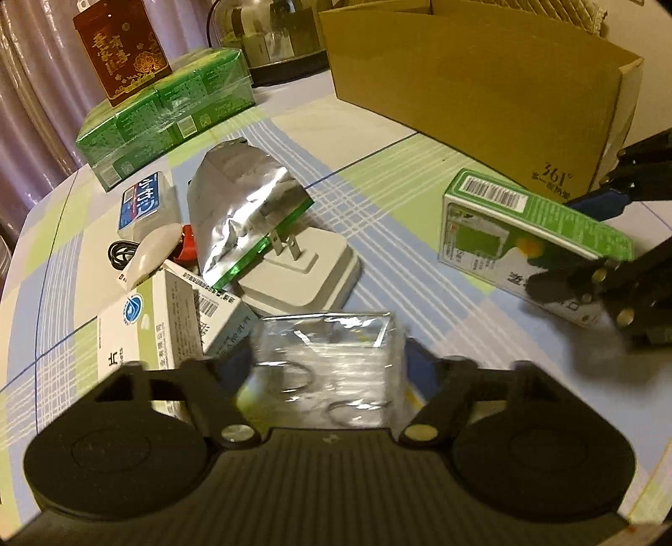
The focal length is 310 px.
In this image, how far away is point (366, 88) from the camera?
1.067ft

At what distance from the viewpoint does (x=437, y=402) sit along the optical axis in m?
0.07

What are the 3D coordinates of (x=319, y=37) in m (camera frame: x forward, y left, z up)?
(0.448, 0.020, 0.409)

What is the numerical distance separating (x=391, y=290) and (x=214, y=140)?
0.32 m

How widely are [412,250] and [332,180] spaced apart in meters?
0.11

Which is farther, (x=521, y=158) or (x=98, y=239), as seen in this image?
(x=98, y=239)

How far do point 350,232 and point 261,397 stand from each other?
0.13 meters

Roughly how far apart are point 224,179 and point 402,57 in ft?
0.67

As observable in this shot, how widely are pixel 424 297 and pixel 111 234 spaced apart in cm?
33.2

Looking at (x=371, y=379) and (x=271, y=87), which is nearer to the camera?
(x=371, y=379)

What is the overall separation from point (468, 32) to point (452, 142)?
11.5 centimetres

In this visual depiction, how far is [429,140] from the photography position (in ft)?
0.96

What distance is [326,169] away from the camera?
0.938 ft

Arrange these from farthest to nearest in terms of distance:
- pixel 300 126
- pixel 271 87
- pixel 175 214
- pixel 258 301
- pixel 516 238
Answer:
1. pixel 271 87
2. pixel 300 126
3. pixel 175 214
4. pixel 258 301
5. pixel 516 238

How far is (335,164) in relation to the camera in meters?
0.29

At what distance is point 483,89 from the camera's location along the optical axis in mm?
199

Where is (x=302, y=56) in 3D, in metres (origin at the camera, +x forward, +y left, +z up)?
(0.445, 0.048, 0.360)

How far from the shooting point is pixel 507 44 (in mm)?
152

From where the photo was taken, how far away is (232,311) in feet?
0.56

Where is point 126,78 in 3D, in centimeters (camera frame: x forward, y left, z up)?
(32.2, 29.6, 27.6)

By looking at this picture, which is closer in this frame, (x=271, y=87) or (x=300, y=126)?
(x=300, y=126)

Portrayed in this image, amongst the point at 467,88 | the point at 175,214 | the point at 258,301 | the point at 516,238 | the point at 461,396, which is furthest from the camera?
the point at 175,214

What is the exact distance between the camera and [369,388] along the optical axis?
0.471 ft
